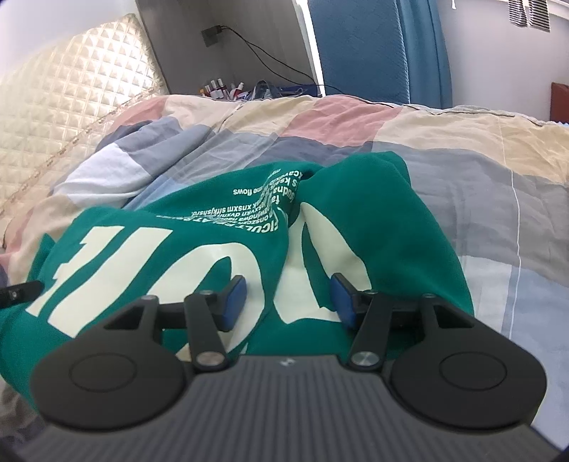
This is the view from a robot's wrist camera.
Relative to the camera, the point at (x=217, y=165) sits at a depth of 42.8 cm.
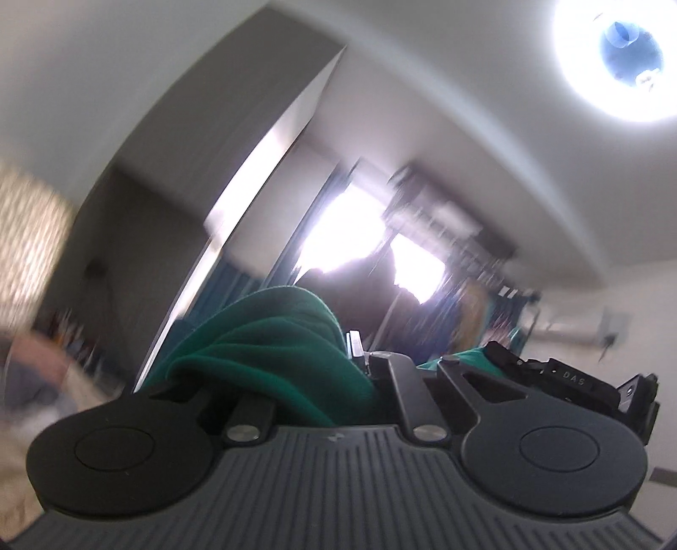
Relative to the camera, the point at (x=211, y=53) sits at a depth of 120.5 cm.
